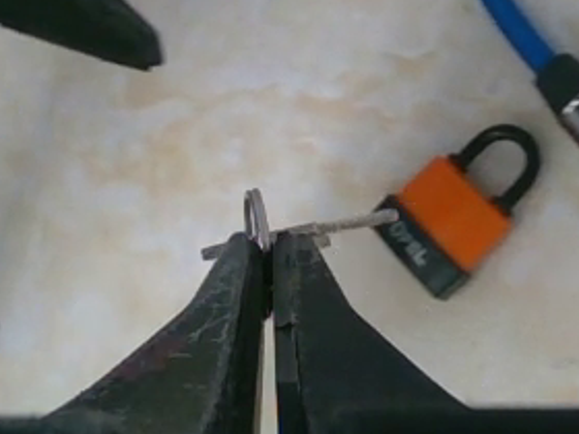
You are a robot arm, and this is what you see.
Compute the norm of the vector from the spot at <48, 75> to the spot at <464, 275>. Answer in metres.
~0.275m.
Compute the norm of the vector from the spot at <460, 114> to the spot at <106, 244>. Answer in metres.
~0.198m.
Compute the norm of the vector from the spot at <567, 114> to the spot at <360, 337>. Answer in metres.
~0.259m.
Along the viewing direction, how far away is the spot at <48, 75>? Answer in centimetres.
~50.4cm.
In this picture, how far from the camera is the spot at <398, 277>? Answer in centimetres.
~38.5cm.
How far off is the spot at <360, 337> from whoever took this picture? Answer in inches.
~3.9in.
